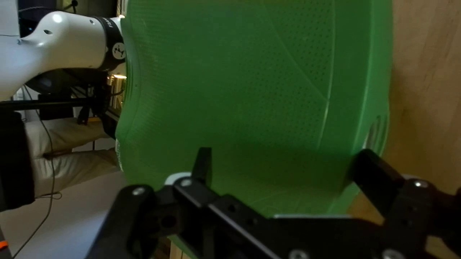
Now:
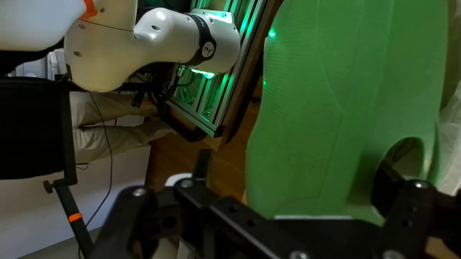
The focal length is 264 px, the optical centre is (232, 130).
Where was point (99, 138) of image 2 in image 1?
[67, 165]
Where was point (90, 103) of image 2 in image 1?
[53, 130]
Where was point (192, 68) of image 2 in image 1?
[114, 74]
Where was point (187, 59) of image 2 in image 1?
[99, 64]
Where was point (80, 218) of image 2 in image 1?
[5, 247]
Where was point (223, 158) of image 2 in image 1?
hidden
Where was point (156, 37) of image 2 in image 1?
[48, 41]
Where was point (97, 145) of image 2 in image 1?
[65, 172]
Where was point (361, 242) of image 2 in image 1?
on the gripper
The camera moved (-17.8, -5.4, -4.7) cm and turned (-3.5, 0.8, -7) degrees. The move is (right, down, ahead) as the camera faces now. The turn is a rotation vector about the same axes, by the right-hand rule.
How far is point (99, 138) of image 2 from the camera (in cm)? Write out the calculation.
Same point in image 1: (67, 165)
Lens distortion: small
With the camera's turn undone = (67, 165) rotated by (3.5, -0.8, 7) degrees = (60, 128)
Parallax in x = 60 - 99 = -39 px
Pixels from centre = 60 - 232 = -172 px
Depth = (focal length * move right - pixels from centre * move ahead) / parallax = (264 * (-17.8) - (-172) * (-4.7)) / (-39) = (-4699.2 - 808.4) / (-39) = -5507.6 / (-39) = 141.2 cm
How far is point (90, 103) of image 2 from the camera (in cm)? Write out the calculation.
Same point in image 1: (53, 130)
Lens distortion: small
With the camera's turn undone = (53, 130) rotated by (3.5, -0.8, 7) degrees = (49, 91)
Parallax in x = 49 - 90 = -41 px
Pixels from centre = 49 - 232 = -183 px
Depth = (focal length * move right - pixels from centre * move ahead) / parallax = (264 * (-17.8) - (-183) * (-4.7)) / (-41) = (-4699.2 - 860.1) / (-41) = -5559.3 / (-41) = 135.6 cm
